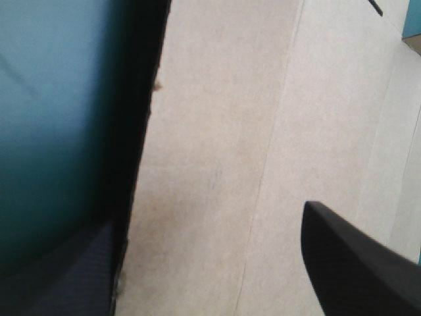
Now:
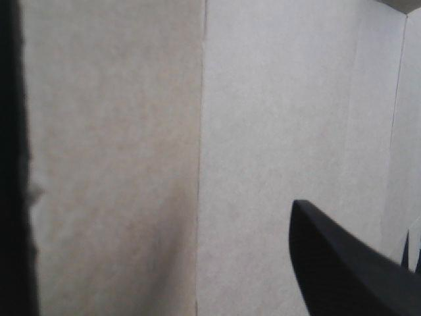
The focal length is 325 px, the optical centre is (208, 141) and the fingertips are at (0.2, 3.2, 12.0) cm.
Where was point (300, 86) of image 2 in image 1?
[344, 104]
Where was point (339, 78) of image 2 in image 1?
[372, 106]
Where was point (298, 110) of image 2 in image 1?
[339, 124]
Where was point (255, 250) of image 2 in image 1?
[290, 233]
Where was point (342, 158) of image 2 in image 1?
[363, 177]
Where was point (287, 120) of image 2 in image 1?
[331, 130]
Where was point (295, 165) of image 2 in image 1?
[329, 170]
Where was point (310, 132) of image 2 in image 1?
[344, 146]
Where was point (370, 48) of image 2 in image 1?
[399, 87]
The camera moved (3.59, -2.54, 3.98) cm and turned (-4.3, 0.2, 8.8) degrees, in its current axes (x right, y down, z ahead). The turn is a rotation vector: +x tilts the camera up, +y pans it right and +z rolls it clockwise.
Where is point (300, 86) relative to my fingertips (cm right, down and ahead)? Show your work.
Same point in image 1: (344, 104)
Lens distortion: small
With the camera's turn undone = (344, 104) rotated by (4.3, -0.2, -8.8) degrees = (335, 59)
Parallax in x = 335 - 300 = 35 px
Pixels from centre = 335 - 208 = 127 px
Depth = (focal length * move right - pixels from centre * move ahead) / parallax = (325 * 3.59 - 127 * 3.98) / 35 = (1166.75 - 505.46) / 35 = 661.29 / 35 = 18.9 cm
Right of the camera = (x - centre x) * depth / focal length = (300 - 208) * 18.9 / 325 = 5.4 cm
Down from the camera = (y - centre y) * depth / focal length = (86 - 141) * 18.9 / 325 = -3.2 cm
Offset = (right, down, depth) - fingertips = (5.4, -3.2, 18.9) - (0.2, 3.2, 12.0) = (5.2, -6.4, 6.9) cm
Between the fingers? no
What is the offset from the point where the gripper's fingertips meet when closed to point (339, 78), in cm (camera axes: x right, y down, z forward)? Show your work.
Same point in image 1: (372, 106)
Lens distortion: small
With the camera's turn undone = (372, 106) rotated by (4.3, -0.2, -8.8) degrees = (364, 56)
Parallax in x = 364 - 339 = 25 px
Pixels from centre = 364 - 208 = 156 px
Depth = (focal length * move right - pixels from centre * move ahead) / parallax = (325 * 3.59 - 156 * 3.98) / 25 = (1166.75 - 620.88) / 25 = 545.87 / 25 = 21.8 cm
Right of the camera = (x - centre x) * depth / focal length = (339 - 208) * 21.8 / 325 = 8.8 cm
Down from the camera = (y - centre y) * depth / focal length = (78 - 141) * 21.8 / 325 = -4.2 cm
Offset = (right, down, depth) - fingertips = (8.8, -4.2, 21.8) - (0.2, 3.2, 12.0) = (8.6, -7.4, 9.8) cm
Between the fingers? no
